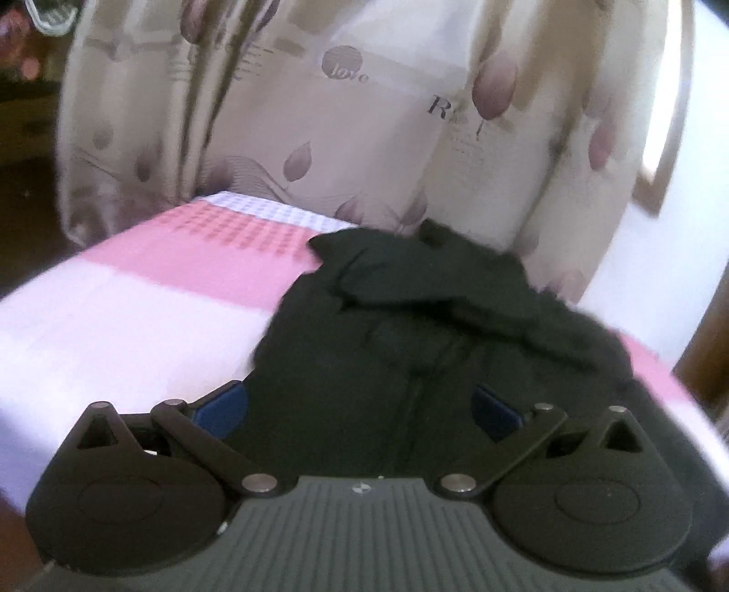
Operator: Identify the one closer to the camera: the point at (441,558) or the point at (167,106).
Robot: point at (441,558)
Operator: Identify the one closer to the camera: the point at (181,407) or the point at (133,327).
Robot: point at (181,407)
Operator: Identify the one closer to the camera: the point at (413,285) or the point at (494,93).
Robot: point at (413,285)
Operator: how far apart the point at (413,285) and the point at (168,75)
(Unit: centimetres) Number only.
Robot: 60.1
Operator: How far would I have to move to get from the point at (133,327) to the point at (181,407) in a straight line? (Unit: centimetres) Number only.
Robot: 19.6
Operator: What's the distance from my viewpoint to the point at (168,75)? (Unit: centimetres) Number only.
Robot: 46.7
